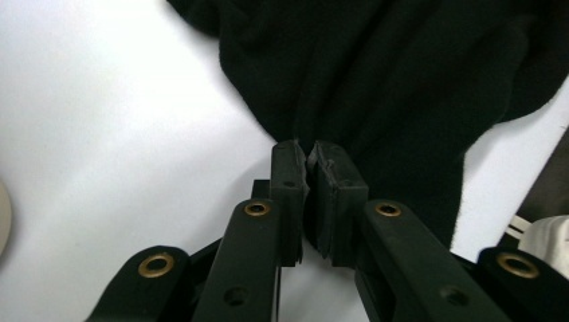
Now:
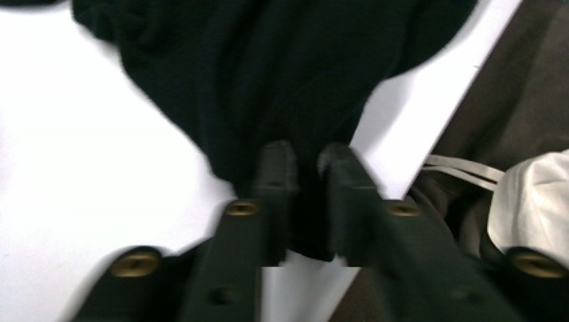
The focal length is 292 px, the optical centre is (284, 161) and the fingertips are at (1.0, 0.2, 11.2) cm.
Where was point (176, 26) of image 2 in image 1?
[279, 29]
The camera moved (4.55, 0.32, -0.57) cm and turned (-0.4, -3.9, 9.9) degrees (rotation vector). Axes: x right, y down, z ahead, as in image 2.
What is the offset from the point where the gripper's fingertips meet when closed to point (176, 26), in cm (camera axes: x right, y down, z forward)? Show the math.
In image 1: (279, 29)
Lens distortion: small
Without the rotation = (279, 29) rotated by (0.4, 3.9, -9.9) degrees = (276, 28)
Disparity in x = 276 − 176 = 100 px
Pixels from centre = 276 − 284 = -8 px
Depth = (focal length × move right − pixels from centre × move ahead) / disparity = (292 × 4.55 − (-8) × (-0.57)) / 100 = (1328.6 − 4.56) / 100 = 1324.04 / 100 = 13.2 cm
Right of the camera = (x − centre x) × depth / focal length = (176 − 284) × 13.2 / 292 = -4.9 cm
Down from the camera = (y − centre y) × depth / focal length = (26 − 161) × 13.2 / 292 = -6.1 cm
Offset = (right, down, depth) − fingertips = (-4.9, -6.1, 13.2) − (1.0, 0.2, 11.2) = (-5.9, -6.3, 2.0) cm
Is that point where the fingertips would close? no
